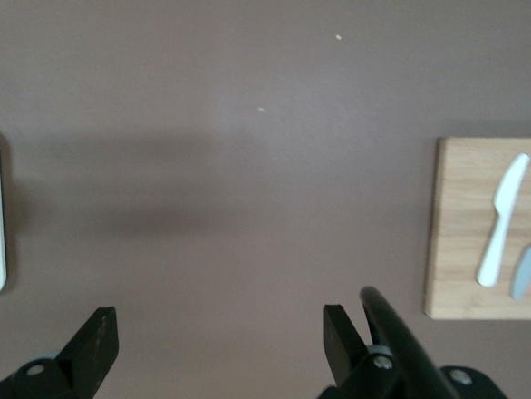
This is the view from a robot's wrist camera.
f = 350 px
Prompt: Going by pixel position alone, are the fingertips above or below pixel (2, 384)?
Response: above

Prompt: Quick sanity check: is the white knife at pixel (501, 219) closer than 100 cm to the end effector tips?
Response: yes

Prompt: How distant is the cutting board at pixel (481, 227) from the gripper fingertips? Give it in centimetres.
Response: 42.0

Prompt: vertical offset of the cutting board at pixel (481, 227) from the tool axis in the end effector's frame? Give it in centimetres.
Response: 2.9 down

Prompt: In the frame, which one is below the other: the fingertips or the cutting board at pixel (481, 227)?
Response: the fingertips

